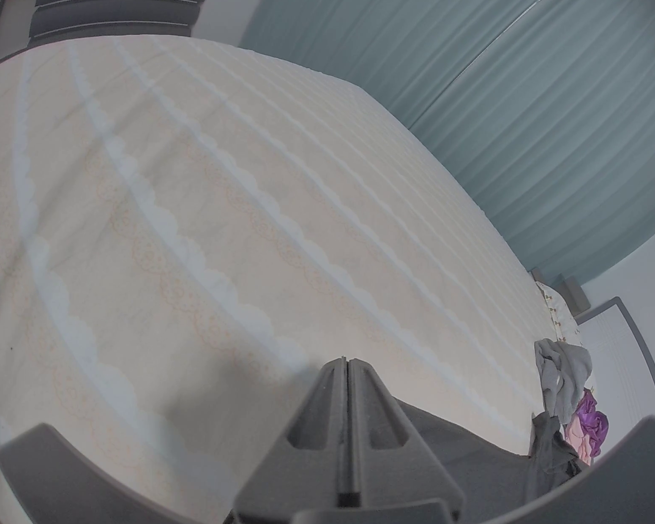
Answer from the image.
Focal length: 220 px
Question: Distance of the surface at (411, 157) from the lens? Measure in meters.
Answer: 0.575 m

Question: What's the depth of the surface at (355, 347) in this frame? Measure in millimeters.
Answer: 153 mm

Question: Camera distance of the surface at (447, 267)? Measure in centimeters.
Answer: 30.4 cm

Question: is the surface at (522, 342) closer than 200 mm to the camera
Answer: no

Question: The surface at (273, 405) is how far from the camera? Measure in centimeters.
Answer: 10.7 cm

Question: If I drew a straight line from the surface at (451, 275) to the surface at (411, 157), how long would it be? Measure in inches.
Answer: 17.1 in

